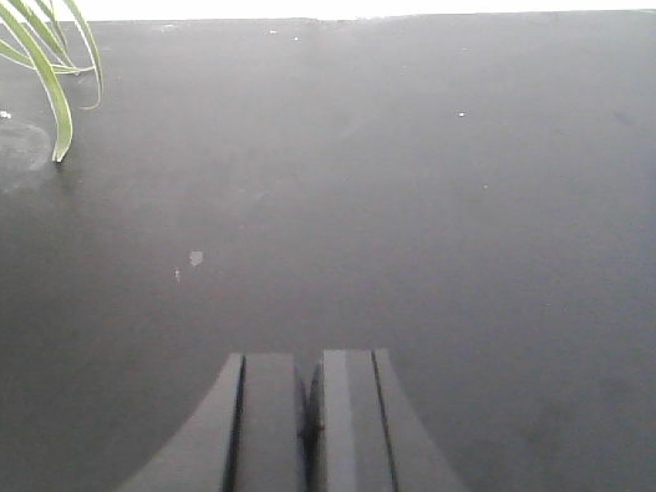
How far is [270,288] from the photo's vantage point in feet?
1.142

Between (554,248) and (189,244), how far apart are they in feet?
0.733

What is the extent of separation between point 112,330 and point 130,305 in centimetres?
2.0

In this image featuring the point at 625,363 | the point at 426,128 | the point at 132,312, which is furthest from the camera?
the point at 426,128

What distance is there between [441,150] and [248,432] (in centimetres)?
41.1

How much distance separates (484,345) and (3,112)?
0.466m

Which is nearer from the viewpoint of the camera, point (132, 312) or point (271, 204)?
point (132, 312)

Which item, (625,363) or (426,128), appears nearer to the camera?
(625,363)

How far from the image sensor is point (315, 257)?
14.65 inches

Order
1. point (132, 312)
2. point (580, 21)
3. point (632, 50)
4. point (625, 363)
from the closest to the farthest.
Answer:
point (625, 363) < point (132, 312) < point (632, 50) < point (580, 21)

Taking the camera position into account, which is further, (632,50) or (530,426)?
(632,50)

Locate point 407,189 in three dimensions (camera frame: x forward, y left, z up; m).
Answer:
(0.434, -0.056, 0.039)

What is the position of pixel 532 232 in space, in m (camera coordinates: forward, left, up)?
(0.392, -0.128, 0.009)

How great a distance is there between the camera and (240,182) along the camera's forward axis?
1.455 feet

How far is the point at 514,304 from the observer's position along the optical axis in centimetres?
33.7

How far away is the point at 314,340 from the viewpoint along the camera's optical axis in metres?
0.314

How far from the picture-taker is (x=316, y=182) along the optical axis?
443 mm

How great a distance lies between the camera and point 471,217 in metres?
0.406

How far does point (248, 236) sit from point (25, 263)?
13.4 cm

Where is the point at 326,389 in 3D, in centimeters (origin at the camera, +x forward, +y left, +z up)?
(10.3, 0.0, -2.4)

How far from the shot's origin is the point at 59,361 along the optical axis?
302 millimetres

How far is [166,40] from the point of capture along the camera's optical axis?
702 millimetres

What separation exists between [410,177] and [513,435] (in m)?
0.222
